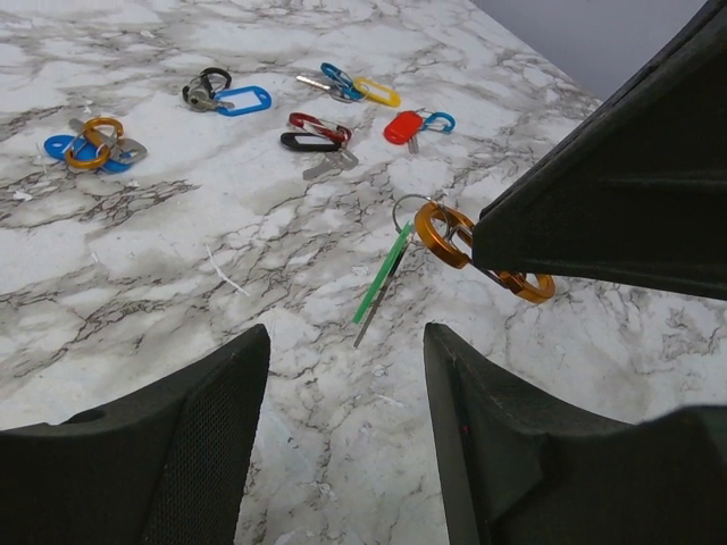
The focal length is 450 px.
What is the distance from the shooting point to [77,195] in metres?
0.251

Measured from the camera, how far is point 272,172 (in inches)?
12.25

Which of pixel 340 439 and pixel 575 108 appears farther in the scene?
pixel 575 108

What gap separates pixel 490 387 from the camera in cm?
8.9

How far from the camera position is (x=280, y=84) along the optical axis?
381 mm

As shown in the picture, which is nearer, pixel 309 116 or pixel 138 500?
pixel 138 500

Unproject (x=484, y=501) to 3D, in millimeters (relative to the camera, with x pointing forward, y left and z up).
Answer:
(78, -21, -39)

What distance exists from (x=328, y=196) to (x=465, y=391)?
24.0 centimetres

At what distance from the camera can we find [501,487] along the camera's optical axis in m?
0.069

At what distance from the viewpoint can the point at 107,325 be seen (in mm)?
211

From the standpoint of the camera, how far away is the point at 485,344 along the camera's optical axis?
275 millimetres

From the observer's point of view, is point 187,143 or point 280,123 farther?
point 280,123

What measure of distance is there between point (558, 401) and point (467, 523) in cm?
3.3

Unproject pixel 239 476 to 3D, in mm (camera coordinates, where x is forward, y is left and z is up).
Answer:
(112, 33, -50)

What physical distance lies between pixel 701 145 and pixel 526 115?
0.442 meters

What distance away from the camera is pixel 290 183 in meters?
0.309

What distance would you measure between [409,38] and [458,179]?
25.4 cm
